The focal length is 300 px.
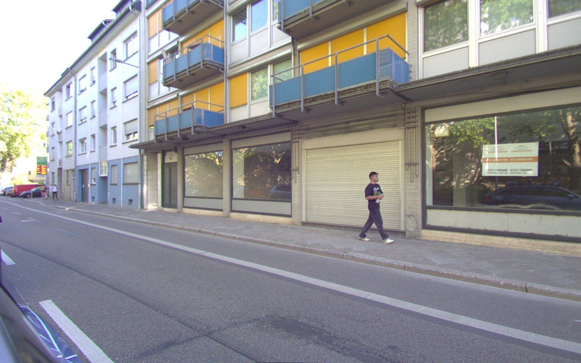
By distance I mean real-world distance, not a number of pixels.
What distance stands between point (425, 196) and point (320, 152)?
353cm

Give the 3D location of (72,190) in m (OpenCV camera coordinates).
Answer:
(-21.55, 0.95, 30.46)

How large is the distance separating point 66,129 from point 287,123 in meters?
30.9

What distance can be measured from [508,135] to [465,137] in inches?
78.4

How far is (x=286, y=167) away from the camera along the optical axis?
2192 cm

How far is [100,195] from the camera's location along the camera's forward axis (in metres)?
24.7

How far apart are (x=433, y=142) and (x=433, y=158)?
17.6 inches

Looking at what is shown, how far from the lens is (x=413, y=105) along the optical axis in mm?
7895

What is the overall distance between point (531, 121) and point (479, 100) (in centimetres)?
178

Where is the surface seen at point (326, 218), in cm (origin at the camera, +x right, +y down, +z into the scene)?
(131, 122, 983)

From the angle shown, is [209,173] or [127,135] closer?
[209,173]

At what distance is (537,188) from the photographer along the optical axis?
1702 centimetres

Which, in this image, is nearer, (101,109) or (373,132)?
(373,132)

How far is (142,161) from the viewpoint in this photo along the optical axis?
1880cm

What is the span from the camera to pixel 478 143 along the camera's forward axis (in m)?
12.9

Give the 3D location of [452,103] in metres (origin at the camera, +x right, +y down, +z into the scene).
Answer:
(4.07, -1.82, 7.39)

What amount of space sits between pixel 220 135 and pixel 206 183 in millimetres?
4393

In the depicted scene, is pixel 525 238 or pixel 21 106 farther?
pixel 21 106

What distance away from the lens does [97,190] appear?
2469 centimetres

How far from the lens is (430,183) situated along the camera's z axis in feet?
26.3

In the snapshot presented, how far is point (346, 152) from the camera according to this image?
9.34m

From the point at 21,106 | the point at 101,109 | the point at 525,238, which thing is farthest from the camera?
the point at 21,106

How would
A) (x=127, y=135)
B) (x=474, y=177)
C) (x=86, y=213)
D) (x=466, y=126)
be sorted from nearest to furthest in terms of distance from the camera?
(x=466, y=126) < (x=474, y=177) < (x=86, y=213) < (x=127, y=135)
